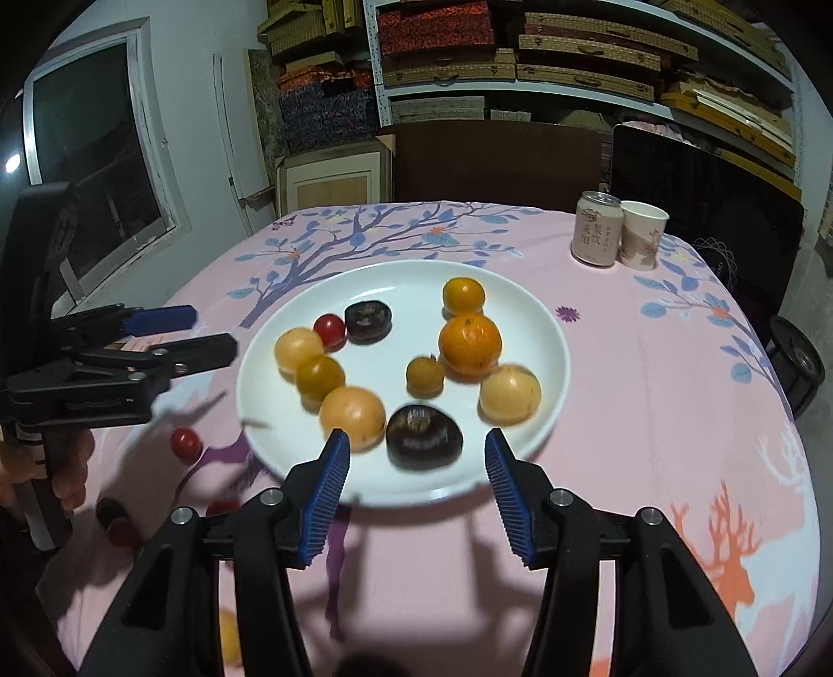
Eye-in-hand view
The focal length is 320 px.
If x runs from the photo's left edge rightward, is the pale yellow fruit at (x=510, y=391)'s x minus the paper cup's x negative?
yes
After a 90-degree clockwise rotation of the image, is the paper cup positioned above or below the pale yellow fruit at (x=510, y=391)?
below
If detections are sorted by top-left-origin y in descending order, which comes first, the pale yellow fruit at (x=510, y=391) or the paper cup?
the pale yellow fruit
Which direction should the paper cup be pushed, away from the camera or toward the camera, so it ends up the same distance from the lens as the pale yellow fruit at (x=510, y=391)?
toward the camera
